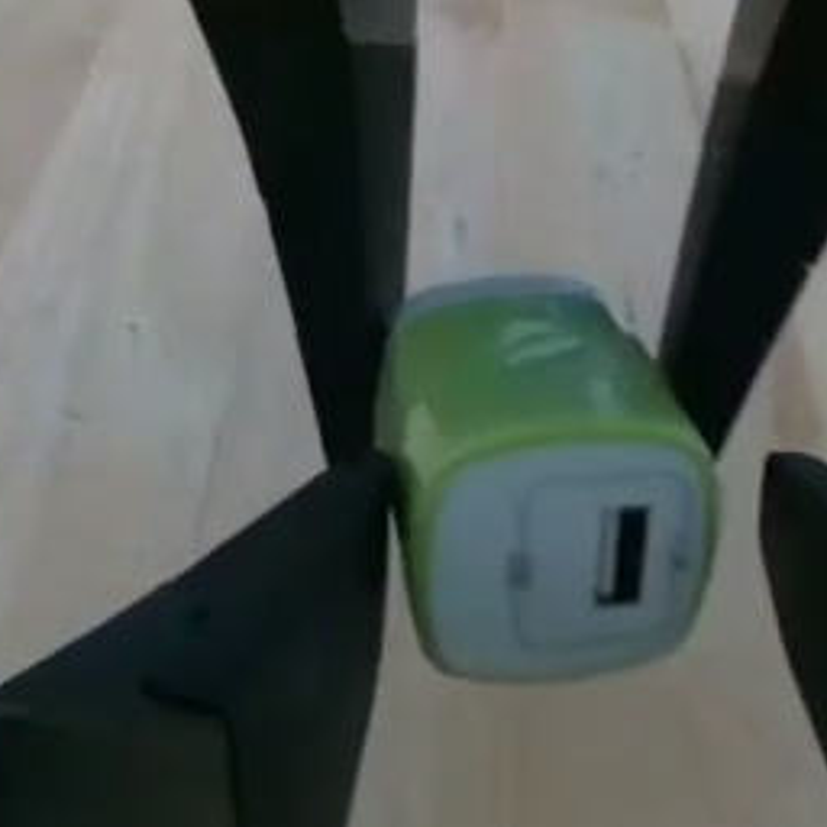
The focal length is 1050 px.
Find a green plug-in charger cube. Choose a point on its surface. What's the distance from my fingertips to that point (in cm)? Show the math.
Where the fingertips would meet: at (574, 489), depth ≈ 11.0 cm
Green plug-in charger cube: at (534, 473), depth ≈ 8.6 cm
Ahead = object depth - fingertip depth = 8.6 - 11.0 = -2.4 cm
Right of the fingertips ≈ -0.5 cm
Down from the fingertips ≈ -0.5 cm
Total distance = √(ahead² + right² + down²) = √((-2.4)² + (-0.5)² + (-0.5)²) = 2.5 cm
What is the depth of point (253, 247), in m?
0.197
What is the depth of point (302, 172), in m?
0.101
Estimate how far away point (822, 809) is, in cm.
13.5
